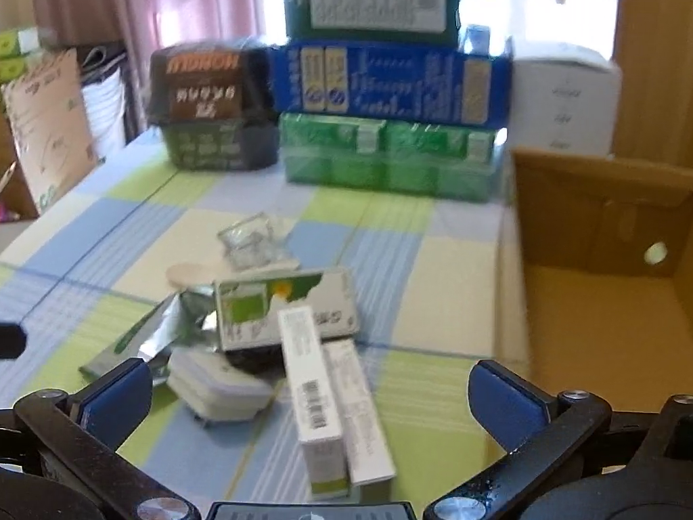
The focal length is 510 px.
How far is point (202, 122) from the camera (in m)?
0.65
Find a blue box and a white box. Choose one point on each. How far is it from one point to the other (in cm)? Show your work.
Blue box: at (388, 81), depth ≈ 55.2 cm
White box: at (317, 418), depth ≈ 28.2 cm
Gap across the image ≈ 29.8 cm
Depth gap = 55.2 - 28.2 = 27.0 cm
Straight-line distance = sqrt(gap across the image^2 + depth gap^2) = sqrt(29.8^2 + 27.0^2) = 40.2 cm
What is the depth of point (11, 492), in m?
0.05
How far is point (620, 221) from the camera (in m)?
0.43
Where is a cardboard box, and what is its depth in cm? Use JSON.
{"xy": [648, 295], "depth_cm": 43.3}
